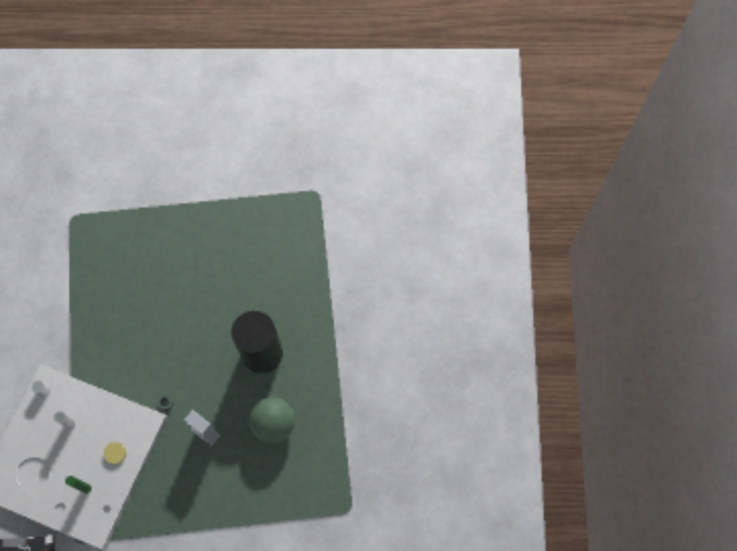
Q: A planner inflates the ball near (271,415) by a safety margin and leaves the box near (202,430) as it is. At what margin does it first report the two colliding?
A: 4cm
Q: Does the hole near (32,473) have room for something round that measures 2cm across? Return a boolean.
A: True
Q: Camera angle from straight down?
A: 21°
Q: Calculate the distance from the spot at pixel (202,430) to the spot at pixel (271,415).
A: 8cm
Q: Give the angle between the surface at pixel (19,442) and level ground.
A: 0°
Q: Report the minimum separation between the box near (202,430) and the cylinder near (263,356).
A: 8cm
